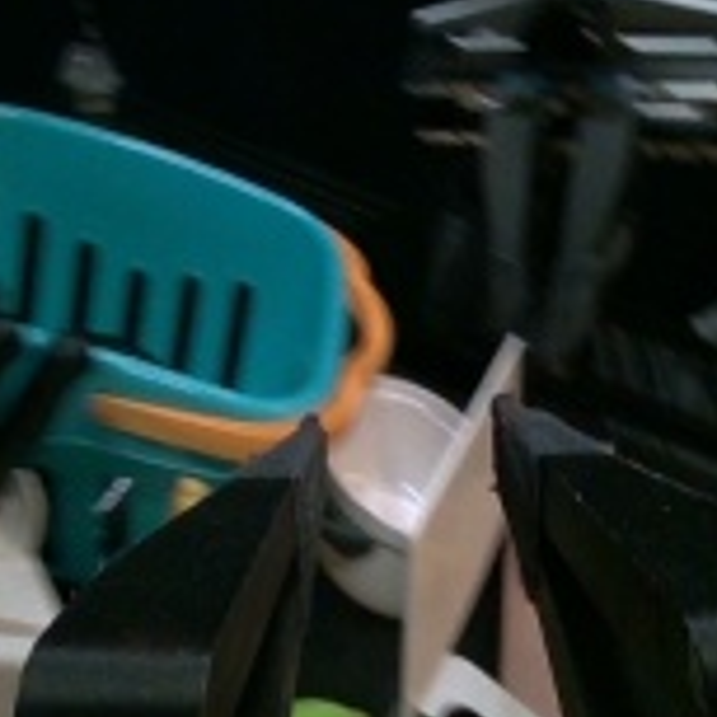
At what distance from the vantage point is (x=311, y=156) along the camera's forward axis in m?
0.751

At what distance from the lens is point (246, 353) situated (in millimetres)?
460

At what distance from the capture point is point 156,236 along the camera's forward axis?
1.463 ft

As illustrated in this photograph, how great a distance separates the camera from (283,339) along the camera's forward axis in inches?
17.92

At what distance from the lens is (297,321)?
45.1 cm
